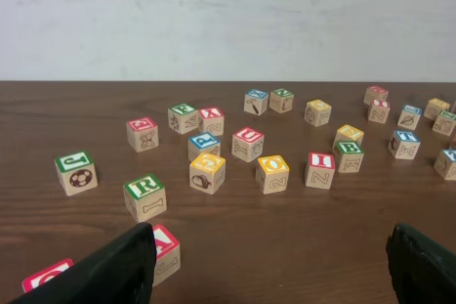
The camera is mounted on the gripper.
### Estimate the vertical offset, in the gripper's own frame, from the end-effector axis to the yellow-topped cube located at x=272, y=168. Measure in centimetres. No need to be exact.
down 12 cm

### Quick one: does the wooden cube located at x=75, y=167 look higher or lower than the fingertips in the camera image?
higher

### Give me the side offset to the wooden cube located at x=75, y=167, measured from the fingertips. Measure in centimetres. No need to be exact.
left 20 cm

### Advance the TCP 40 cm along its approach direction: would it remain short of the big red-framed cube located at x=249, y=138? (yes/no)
no

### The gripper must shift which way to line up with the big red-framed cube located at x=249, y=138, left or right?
left

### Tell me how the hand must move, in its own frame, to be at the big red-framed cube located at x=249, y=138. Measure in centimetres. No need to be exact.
left 3 cm, then down 12 cm, then forward 29 cm

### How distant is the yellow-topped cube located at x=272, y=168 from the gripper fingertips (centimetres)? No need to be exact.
26 cm

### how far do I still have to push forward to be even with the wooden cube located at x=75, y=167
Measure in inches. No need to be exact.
8 in

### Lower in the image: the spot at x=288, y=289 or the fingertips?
the spot at x=288, y=289

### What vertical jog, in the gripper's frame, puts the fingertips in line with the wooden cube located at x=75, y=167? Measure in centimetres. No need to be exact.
down 10 cm

